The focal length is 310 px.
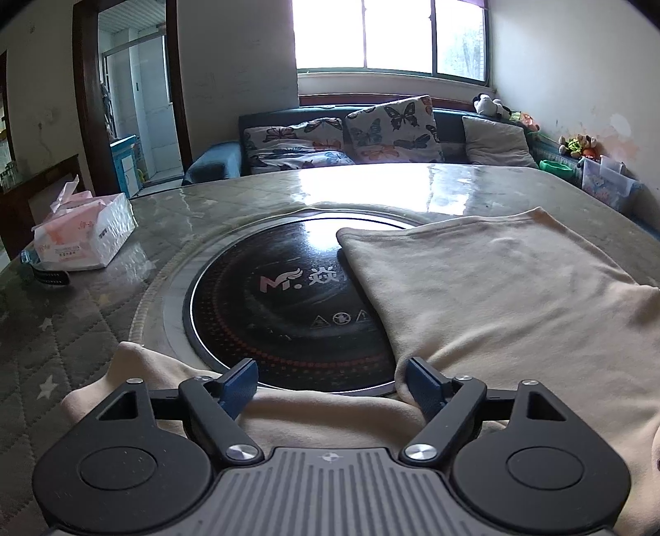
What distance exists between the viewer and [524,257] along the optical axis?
0.811 ft

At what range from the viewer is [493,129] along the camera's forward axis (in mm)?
1817

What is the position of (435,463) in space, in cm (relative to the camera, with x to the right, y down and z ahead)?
(2.3, 3.9, 5.9)

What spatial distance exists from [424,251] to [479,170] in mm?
385

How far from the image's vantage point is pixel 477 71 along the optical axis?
232.2cm

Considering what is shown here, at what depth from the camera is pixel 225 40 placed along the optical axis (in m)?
1.384

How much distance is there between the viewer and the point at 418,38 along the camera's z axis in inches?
82.28

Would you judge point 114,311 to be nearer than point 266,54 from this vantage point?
Yes

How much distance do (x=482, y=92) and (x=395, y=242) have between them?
3252 mm

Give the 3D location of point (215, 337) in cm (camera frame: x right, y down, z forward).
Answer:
(-7.8, 3.1, 19.3)

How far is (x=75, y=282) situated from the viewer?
252mm

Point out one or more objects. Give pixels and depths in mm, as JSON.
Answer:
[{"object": "beige soft cotton garment", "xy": [494, 289], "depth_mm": 213}, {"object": "round black inset cooktop", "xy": [280, 297], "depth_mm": 225}]

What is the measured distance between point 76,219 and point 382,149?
182.4 centimetres

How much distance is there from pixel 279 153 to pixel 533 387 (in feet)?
5.763

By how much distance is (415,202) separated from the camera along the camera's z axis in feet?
1.210

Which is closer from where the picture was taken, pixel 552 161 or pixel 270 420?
pixel 270 420

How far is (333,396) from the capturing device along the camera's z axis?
0.147 meters

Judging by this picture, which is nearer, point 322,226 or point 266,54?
point 322,226
